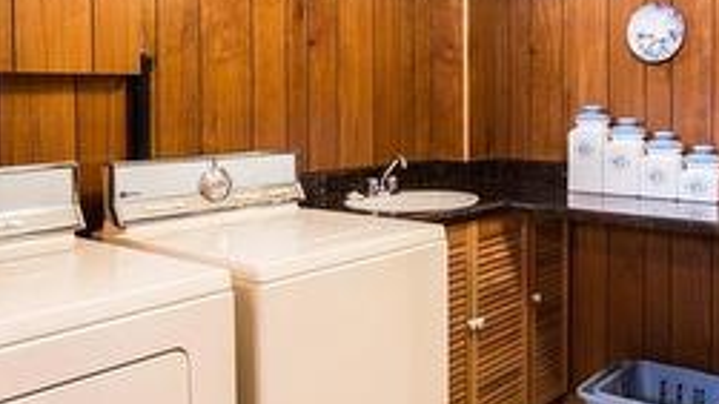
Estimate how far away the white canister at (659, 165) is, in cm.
259.4
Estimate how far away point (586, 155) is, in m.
2.779
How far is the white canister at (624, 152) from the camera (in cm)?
268.2
